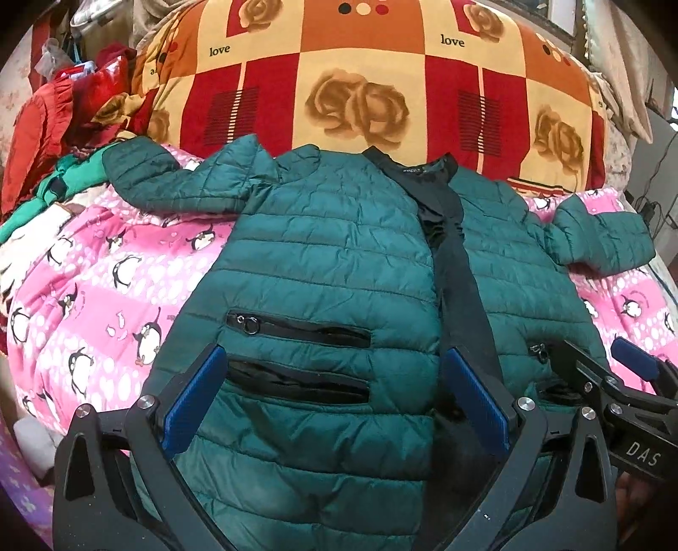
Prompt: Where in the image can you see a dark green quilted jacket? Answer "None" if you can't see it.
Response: <322, 271>

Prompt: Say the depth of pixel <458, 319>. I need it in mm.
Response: Approximately 203 millimetres.

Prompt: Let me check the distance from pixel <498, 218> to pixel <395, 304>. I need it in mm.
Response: ~272 millimetres

